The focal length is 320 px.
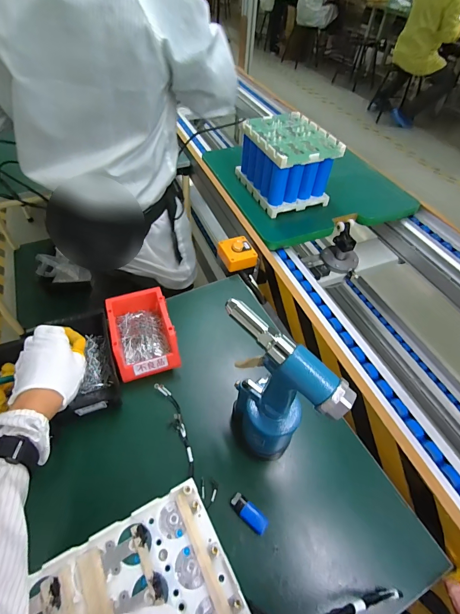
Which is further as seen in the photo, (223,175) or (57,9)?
(223,175)

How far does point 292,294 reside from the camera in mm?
710

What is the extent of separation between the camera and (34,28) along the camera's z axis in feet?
1.561

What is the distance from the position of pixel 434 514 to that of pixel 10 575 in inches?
21.16

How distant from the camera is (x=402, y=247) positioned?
3.349 ft

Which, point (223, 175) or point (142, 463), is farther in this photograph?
point (223, 175)

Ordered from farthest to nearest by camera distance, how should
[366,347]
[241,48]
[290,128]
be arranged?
[241,48], [366,347], [290,128]

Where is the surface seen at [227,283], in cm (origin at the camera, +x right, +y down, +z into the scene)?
(-0.7, -5.6, 76.3)

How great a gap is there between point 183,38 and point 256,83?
1.372 m

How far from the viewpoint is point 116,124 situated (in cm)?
59.6

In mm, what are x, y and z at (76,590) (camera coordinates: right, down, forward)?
(-141, 259, 293)

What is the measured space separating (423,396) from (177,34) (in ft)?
3.909

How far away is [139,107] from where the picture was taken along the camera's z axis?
0.579 m

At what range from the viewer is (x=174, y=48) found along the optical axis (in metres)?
0.522

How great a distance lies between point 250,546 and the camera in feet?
1.458

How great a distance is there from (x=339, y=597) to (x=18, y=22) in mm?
937

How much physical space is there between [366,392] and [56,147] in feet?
2.415

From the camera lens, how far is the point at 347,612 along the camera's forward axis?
0.349 meters

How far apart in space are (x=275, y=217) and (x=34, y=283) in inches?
52.36

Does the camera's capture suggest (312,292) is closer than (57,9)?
No

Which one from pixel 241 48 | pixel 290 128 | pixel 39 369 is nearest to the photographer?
pixel 39 369

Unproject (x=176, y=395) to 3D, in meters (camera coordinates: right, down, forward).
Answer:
(-0.097, 0.159, 0.578)

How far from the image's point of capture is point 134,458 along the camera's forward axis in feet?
1.685
